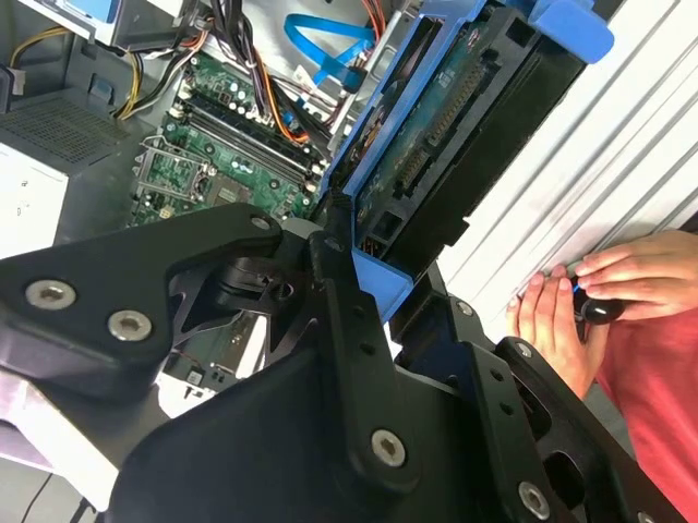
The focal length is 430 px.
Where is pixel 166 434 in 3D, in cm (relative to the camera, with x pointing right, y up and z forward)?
(-2.5, -2.5, 6.0)

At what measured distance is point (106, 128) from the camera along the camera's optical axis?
15.97 inches

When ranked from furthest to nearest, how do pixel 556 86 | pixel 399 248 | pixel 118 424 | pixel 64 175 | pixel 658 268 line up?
pixel 658 268, pixel 64 175, pixel 399 248, pixel 556 86, pixel 118 424

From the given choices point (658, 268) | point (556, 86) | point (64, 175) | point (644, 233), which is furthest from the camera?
point (644, 233)

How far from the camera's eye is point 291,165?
44.7 centimetres

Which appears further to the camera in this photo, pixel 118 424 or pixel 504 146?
pixel 504 146

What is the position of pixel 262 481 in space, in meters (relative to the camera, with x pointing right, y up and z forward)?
(-0.012, -0.032, 0.061)

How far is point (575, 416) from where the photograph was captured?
10.2cm

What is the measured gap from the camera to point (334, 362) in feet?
0.255

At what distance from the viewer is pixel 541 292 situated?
0.515 m

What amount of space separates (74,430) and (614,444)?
4.26 inches

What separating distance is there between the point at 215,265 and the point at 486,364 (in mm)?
66

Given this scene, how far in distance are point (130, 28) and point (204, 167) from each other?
180 mm

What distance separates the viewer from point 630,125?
430mm

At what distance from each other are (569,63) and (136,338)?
108 mm

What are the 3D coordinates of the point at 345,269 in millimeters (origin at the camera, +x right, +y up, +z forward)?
(-1, -3, 111)

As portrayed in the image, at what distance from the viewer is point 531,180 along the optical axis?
1.523ft

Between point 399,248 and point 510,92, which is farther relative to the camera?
point 399,248

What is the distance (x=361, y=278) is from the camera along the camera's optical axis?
0.122 meters

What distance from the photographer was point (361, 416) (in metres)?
0.069

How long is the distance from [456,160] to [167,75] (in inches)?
15.52

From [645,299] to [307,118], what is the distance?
38.5cm

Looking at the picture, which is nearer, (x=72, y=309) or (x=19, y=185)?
(x=72, y=309)
